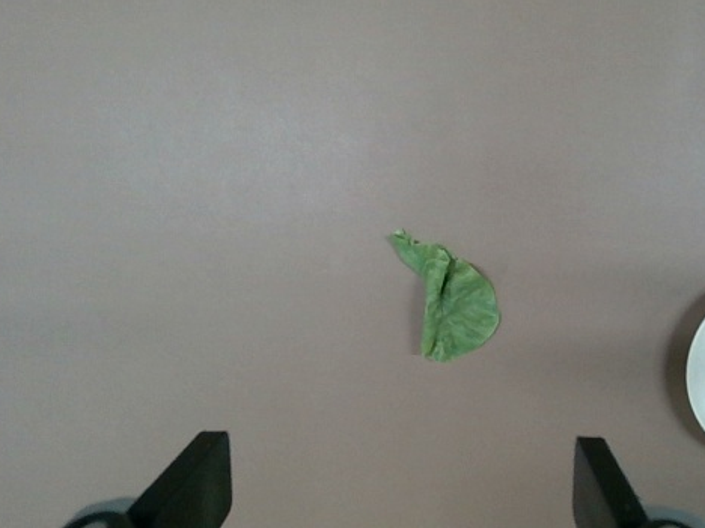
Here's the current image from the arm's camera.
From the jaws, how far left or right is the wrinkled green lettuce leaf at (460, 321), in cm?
right by 3.0 cm
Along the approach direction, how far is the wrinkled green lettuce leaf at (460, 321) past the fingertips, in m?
0.443 m
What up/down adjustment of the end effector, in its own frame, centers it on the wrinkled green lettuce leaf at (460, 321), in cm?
down by 5.6 cm
